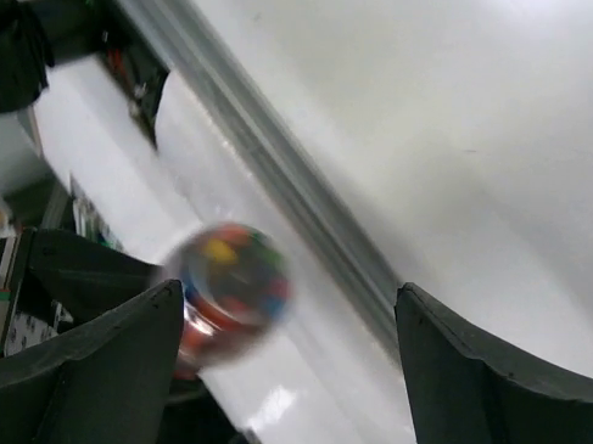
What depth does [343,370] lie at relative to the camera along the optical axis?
0.442 m

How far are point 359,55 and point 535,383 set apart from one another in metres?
0.221

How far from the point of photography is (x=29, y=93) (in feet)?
1.312

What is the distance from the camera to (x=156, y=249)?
70.5 centimetres

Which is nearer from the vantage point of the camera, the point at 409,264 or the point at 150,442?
the point at 150,442

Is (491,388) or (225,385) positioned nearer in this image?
(491,388)

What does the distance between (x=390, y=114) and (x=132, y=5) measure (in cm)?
27.0

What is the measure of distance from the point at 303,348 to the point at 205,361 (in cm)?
31.2

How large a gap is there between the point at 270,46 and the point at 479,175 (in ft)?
0.516

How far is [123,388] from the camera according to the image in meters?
0.102

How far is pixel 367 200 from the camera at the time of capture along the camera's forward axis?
312 millimetres

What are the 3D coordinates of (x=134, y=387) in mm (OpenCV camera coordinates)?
(-37, 38, 108)

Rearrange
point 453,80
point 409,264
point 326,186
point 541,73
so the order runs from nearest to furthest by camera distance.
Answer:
point 541,73 < point 453,80 < point 409,264 < point 326,186

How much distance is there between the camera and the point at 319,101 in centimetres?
30.1

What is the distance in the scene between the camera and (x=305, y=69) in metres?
0.297

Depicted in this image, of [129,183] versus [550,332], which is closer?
[550,332]

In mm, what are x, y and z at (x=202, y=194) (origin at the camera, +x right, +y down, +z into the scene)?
(-94, -28, 484)

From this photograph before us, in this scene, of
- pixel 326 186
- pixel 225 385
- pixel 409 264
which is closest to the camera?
pixel 409 264

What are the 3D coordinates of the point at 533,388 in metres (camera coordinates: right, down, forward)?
(0.034, 0.024, 0.067)

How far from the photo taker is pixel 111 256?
0.731 ft

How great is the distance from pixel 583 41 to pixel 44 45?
0.403 m

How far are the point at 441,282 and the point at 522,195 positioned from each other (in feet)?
0.293

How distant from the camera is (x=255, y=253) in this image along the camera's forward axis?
0.604 ft
